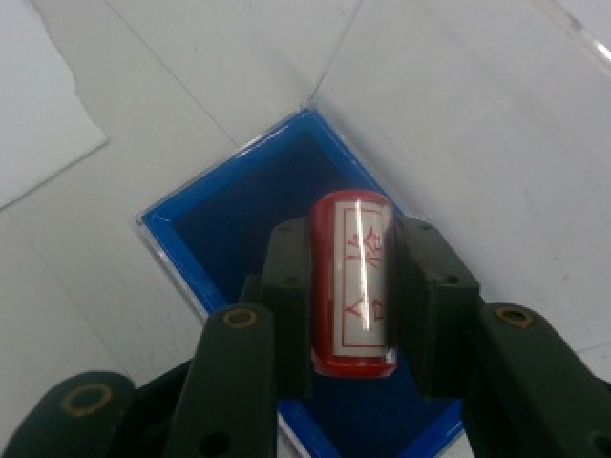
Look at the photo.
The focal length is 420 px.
Find the distance between pixel column 237, row 88 and the red stamp @ column 352, row 281. Answer: ~137 mm.
Find the distance between pixel column 75, row 277 and pixel column 96, row 96. Answer: ~83 mm.
Find the distance between pixel column 239, row 279 and pixel column 510, row 109. Answer: ~152 mm.
Find the distance between pixel column 566, row 333 and pixel column 172, row 298. Answer: ~164 mm.
Which would the camera see as farther away: pixel column 510, row 109 or pixel column 566, row 333? Answer: Pixel column 510, row 109.
What's the extra depth of pixel column 172, row 298 beyond the red stamp @ column 352, row 281? Answer: ~78 mm.
